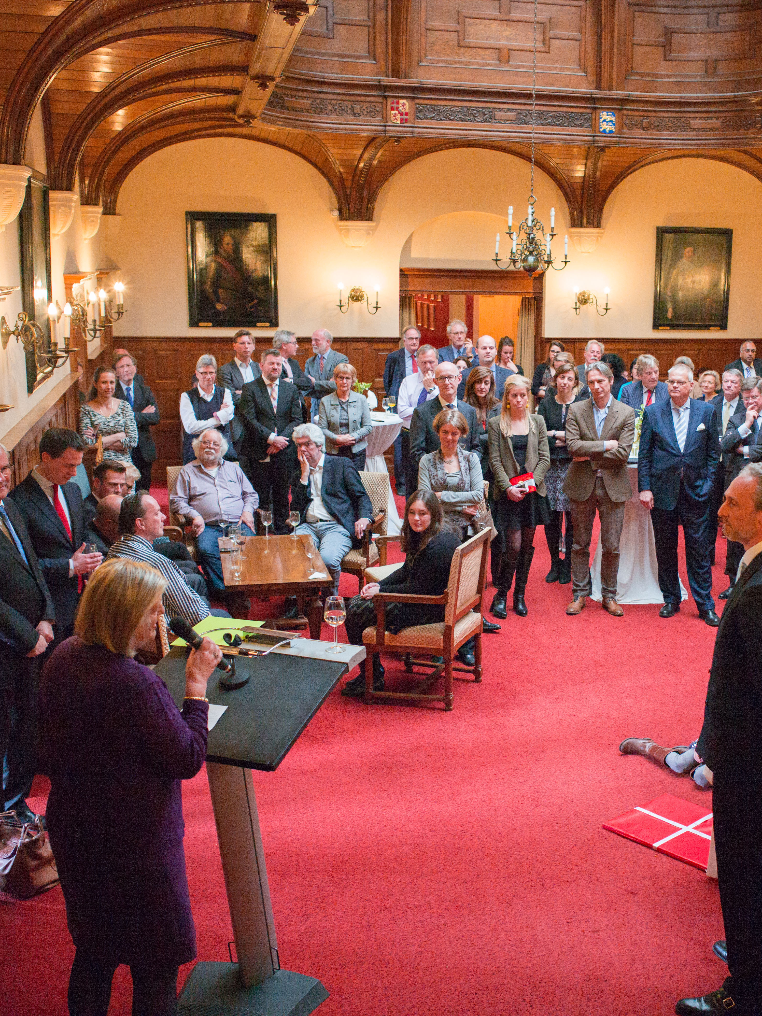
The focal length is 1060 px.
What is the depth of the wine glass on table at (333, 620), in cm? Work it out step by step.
Endpoints: (334, 595), (334, 653)
Actual size ~ 27.7 cm
Apparent size = 653 - 595 = 58 px
Distance = focal length * actual size / apparent size = 1060 * 27.7 / 58 = 506.2 cm
